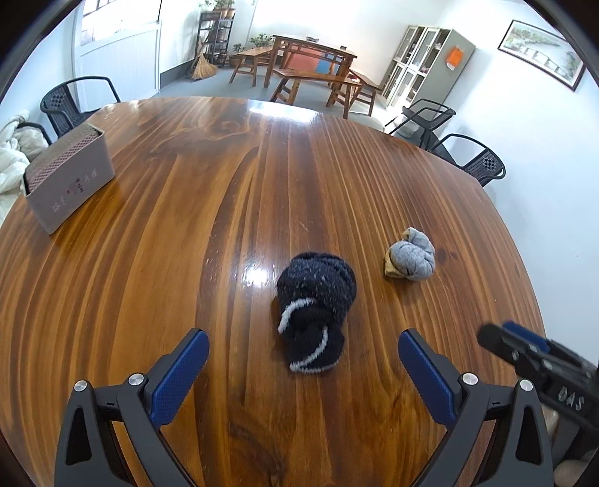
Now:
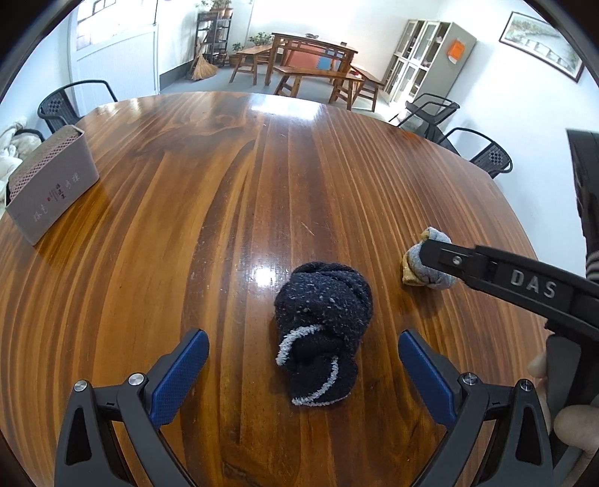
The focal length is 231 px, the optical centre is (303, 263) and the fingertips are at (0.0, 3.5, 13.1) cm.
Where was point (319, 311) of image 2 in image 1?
[313, 286]
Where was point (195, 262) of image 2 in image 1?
[209, 251]
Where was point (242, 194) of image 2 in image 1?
[248, 195]
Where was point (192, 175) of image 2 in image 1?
[204, 176]
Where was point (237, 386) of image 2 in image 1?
[244, 354]
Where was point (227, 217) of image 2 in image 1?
[236, 214]
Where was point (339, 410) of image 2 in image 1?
[329, 377]
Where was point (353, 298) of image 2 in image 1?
[339, 278]
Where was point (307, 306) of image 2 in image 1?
[304, 282]
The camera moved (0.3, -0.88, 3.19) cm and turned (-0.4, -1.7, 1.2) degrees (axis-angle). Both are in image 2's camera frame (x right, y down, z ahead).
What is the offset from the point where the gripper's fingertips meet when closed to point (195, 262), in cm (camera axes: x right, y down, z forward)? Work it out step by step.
Same point in image 1: (209, 251)
Lens distortion: small
With the camera's turn undone = (209, 251) rotated by (0.4, 1.7, -1.2) degrees = (217, 251)
Shift in x = 217 - 195 = 22 px
Pixels from centre = 217 - 303 = -86 px
Depth = (focal length * move right - pixels from centre * move ahead) / shift = (231 * 0.3 - (-86) * 3.19) / 22 = (69.3 - (-274.34)) / 22 = 343.64 / 22 = 15.6 cm
Right of the camera ≈ -7.9 cm
Down from the camera ≈ -0.1 cm
Offset = (right, down, depth) - fingertips = (-7.9, -0.1, 15.6) - (0.0, 3.5, 13.1) = (-7.9, -3.6, 2.5) cm
Is that point where the fingertips would close? no
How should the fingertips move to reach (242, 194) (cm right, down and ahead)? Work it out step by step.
Same point in image 1: (248, 195)
Lens distortion: small
With the camera's turn undone = (248, 195) rotated by (0.4, 1.7, -1.2) degrees = (254, 195)
Shift in x = 254 - 242 = 12 px
Pixels from centre = 254 - 303 = -49 px
Depth = (focal length * move right - pixels from centre * move ahead) / shift = (231 * 0.3 - (-49) * 3.19) / 12 = (69.3 - (-156.31)) / 12 = 225.61 / 12 = 18.8 cm
Right of the camera ≈ -5.2 cm
Down from the camera ≈ -5.9 cm
Offset = (right, down, depth) - fingertips = (-5.2, -5.9, 18.8) - (0.0, 3.5, 13.1) = (-5.2, -9.4, 5.7) cm
Is that point where the fingertips would close? no
